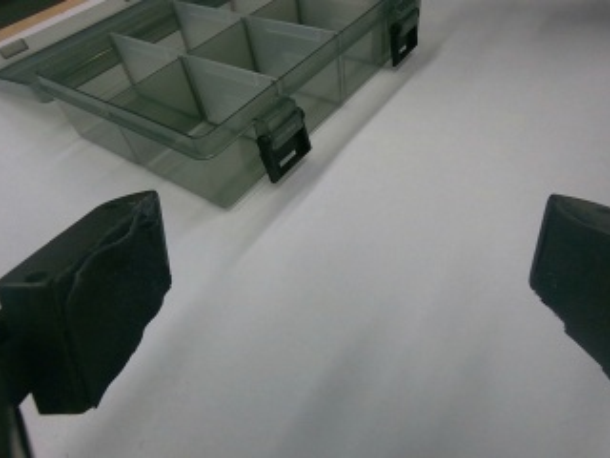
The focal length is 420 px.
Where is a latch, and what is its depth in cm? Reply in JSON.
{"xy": [283, 136], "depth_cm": 18.4}
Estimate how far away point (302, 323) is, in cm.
14.9
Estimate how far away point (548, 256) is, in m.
0.087
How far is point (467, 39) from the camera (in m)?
0.274
